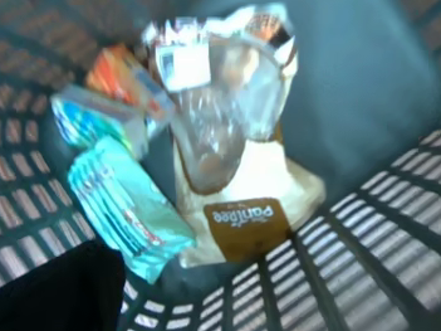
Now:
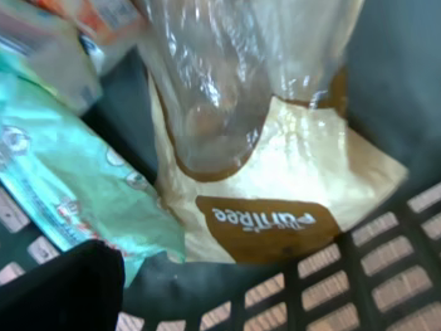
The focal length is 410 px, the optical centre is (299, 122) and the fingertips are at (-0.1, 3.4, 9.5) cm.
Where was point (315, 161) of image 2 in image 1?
[270, 171]
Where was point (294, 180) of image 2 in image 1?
[259, 184]
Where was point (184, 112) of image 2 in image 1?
[197, 158]
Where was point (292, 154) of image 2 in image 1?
[257, 168]
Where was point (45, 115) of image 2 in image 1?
[124, 158]
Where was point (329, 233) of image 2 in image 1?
[283, 227]
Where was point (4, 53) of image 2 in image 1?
[111, 122]
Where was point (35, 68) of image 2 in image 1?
[125, 130]
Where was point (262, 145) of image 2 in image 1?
[241, 166]
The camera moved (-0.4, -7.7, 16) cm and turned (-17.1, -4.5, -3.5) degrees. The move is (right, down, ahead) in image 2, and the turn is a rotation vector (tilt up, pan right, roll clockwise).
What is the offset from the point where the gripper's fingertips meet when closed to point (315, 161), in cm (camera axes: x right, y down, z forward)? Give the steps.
In image 1: (270, 171)
Lens distortion: small
With the camera's turn undone = (270, 171) rotated by (17.1, 4.5, 3.5) degrees = (303, 47)
Parallax in y = 47 − 161 = -114 px
Pixels from centre = 47 − 122 = -75 px
Depth = (focal length × move down − pixels from centre × move ahead) ÷ parallax = (410 × (-7.7) − (-75) × 16) ÷ (-114) = (-3157 − (-1200)) ÷ (-114) = -1957 ÷ (-114) = 17.2 cm
Right of the camera = (x − centre x) × depth ÷ focal length = (315 − 299) × 17.2 ÷ 410 = 0.7 cm
Down from the camera = (y − centre y) × depth ÷ focal length = (161 − 122) × 17.2 ÷ 410 = 1.6 cm
Offset = (right, down, depth) − fingertips = (0.7, 1.6, 17.2) − (-0.1, 3.4, 9.5) = (0.8, -1.8, 7.7) cm
Between the fingers? no
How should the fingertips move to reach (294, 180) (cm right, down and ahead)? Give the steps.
In image 1: (259, 184)
Lens distortion: small
With the camera's turn undone = (259, 184) rotated by (17.1, 4.5, 3.5) degrees = (292, 59)
Parallax in y = 59 − 180 = -121 px
Pixels from centre = 59 − 122 = -63 px
Depth = (focal length × move down − pixels from centre × move ahead) ÷ parallax = (410 × (-7.7) − (-63) × 16) ÷ (-121) = (-3157 − (-1008)) ÷ (-121) = -2149 ÷ (-121) = 17.8 cm
Right of the camera = (x − centre x) × depth ÷ focal length = (294 − 299) × 17.8 ÷ 410 = -0.2 cm
Down from the camera = (y − centre y) × depth ÷ focal length = (180 − 122) × 17.8 ÷ 410 = 2.5 cm
Offset = (right, down, depth) − fingertips = (-0.2, 2.5, 17.8) − (-0.1, 3.4, 9.5) = (-0.1, -0.9, 8.3) cm
Between the fingers? no
